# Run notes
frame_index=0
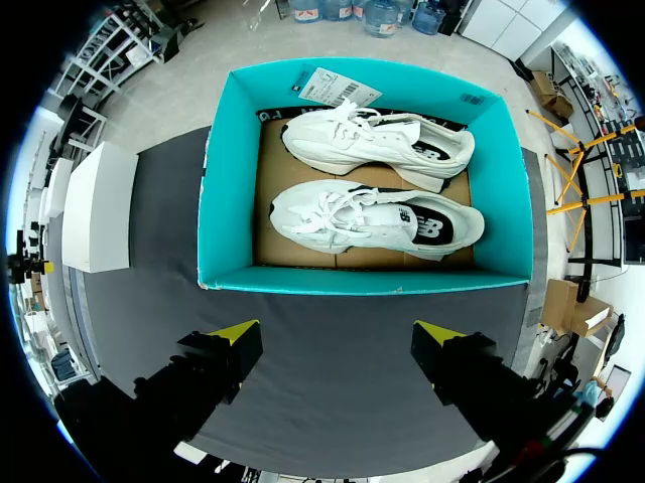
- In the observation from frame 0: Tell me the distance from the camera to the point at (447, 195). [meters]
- about 0.335 m
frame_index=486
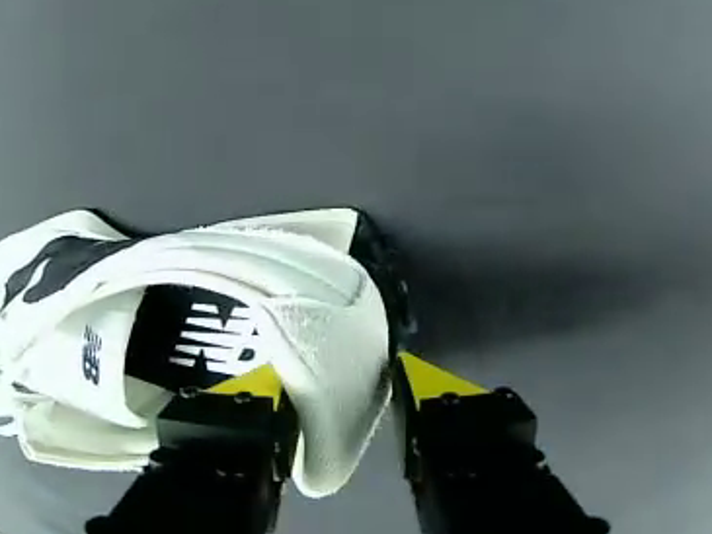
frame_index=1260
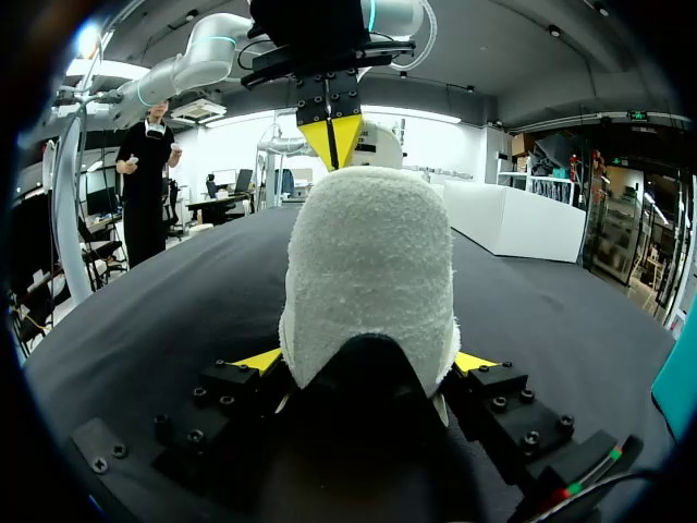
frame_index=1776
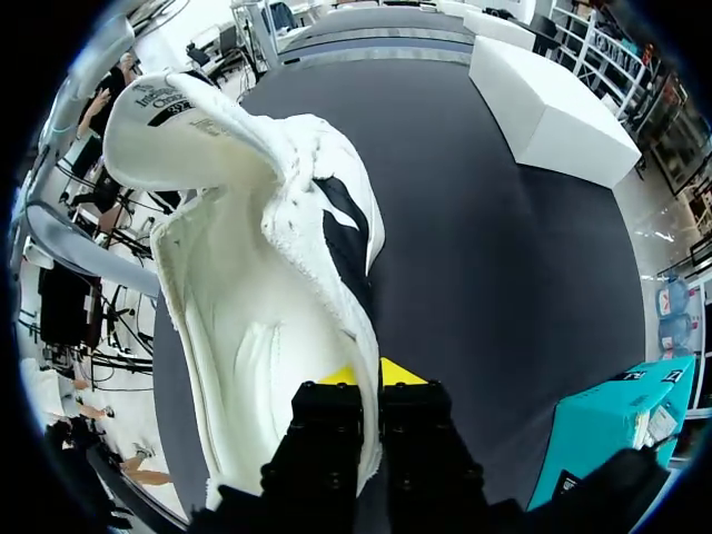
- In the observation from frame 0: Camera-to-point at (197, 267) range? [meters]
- about 0.343 m
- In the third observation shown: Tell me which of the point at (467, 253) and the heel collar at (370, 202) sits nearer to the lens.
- the heel collar at (370, 202)
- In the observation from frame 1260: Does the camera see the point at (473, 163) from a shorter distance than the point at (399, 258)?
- no
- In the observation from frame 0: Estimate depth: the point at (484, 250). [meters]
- about 0.296 m
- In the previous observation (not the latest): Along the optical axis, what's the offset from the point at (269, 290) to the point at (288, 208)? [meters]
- about 0.638 m
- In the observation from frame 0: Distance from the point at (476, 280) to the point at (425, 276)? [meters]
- about 0.068 m
